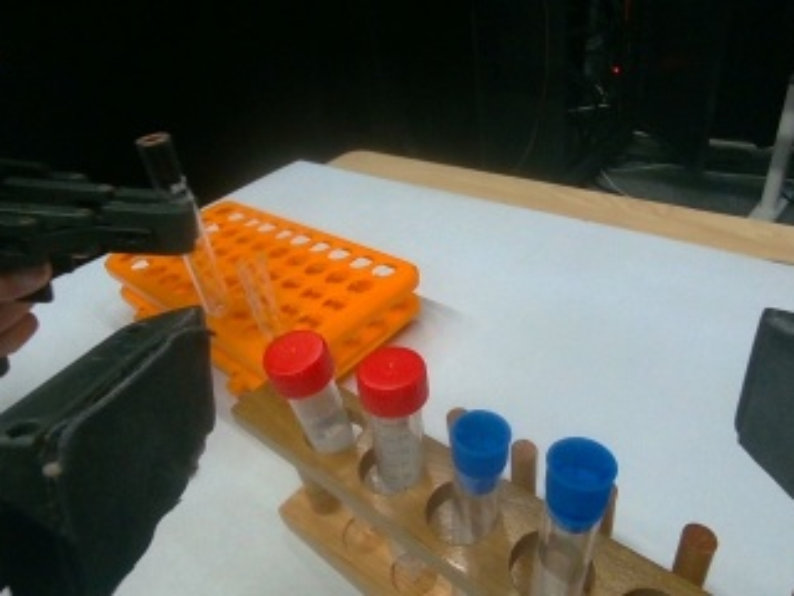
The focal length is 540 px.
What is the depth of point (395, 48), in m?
1.644
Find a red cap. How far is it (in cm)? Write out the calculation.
Location: (390, 371)
Edge pixels: (358, 382), (425, 382)
Size in the image = 425 - 358 = 67 px
Real size: about 1.9 cm
Distance from the camera = focal length * real size / size in the image = 540 * 1.9 / 67 = 15.3 cm
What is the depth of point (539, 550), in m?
0.148
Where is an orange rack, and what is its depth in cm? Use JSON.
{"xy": [328, 286], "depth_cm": 35.5}
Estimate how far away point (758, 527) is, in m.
0.235
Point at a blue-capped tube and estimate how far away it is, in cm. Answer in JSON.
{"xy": [581, 463], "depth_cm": 13.0}
